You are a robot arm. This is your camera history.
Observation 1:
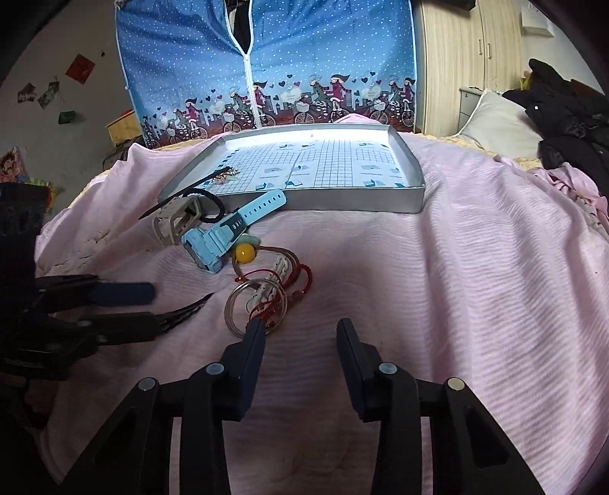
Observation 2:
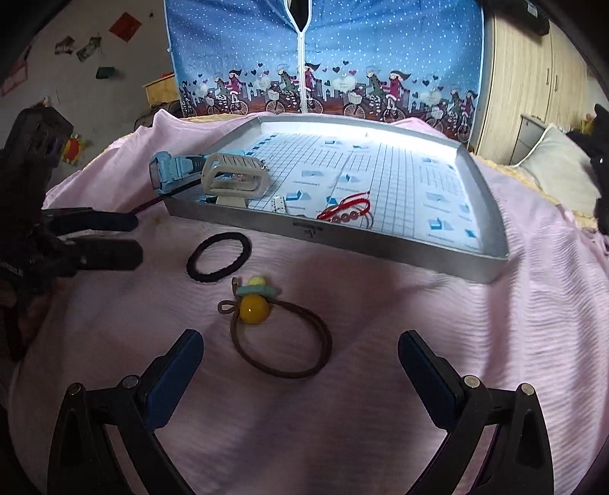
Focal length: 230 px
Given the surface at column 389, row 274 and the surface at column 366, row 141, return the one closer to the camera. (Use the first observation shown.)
the surface at column 389, row 274
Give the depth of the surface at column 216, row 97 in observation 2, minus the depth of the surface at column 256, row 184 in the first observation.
598 millimeters
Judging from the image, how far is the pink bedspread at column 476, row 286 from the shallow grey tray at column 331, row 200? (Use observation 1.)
162 millimeters
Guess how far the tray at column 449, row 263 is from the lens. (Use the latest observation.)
147 millimeters
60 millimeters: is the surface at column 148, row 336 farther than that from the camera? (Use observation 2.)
yes
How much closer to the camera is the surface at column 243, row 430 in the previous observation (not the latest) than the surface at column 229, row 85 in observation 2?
758 millimeters
